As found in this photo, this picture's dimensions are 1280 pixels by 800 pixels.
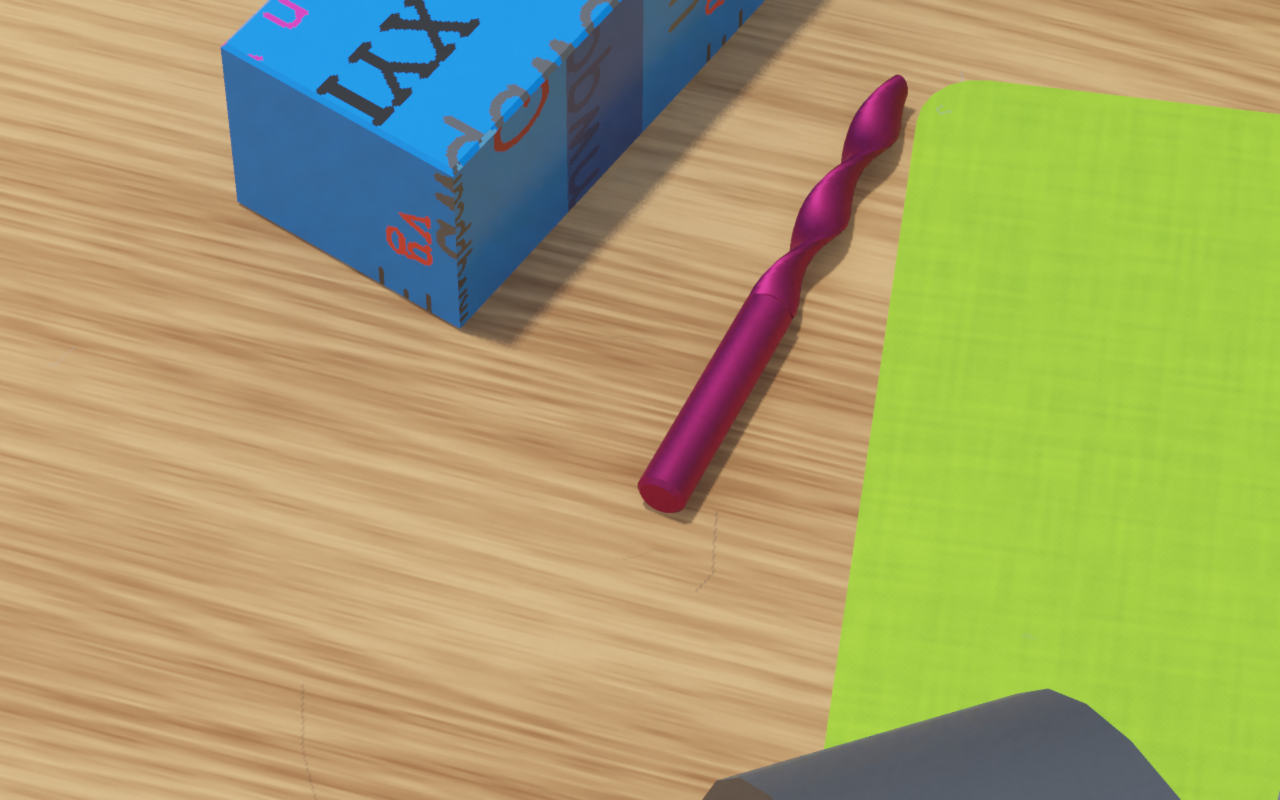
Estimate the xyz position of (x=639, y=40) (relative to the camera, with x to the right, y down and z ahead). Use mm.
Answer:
(0, -60, 734)

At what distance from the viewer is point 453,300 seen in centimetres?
72.3

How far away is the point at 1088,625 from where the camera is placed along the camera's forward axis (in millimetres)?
694

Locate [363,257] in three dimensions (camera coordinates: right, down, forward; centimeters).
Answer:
(-4.6, -2.4, 73.1)

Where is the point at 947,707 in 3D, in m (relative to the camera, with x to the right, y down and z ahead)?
(0.048, 0.048, 0.685)

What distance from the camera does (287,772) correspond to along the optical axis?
0.677 m

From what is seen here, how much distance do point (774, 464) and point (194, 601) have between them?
97 millimetres

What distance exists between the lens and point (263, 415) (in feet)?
2.357

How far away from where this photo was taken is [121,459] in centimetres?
71.3

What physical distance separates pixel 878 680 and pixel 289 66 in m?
0.138

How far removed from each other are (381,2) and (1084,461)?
13.7 centimetres

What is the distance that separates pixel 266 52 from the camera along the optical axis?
2.333 ft

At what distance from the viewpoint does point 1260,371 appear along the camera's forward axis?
72.4 cm

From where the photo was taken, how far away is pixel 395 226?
718mm

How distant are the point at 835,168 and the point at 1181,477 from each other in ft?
0.265

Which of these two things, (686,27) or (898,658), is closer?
(898,658)

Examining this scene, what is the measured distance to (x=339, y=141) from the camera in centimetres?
71.0

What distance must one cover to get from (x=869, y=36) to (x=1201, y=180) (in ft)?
0.212

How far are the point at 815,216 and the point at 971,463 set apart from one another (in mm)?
53

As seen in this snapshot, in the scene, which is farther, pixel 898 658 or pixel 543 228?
pixel 543 228

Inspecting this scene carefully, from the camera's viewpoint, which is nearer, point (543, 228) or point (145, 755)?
point (145, 755)
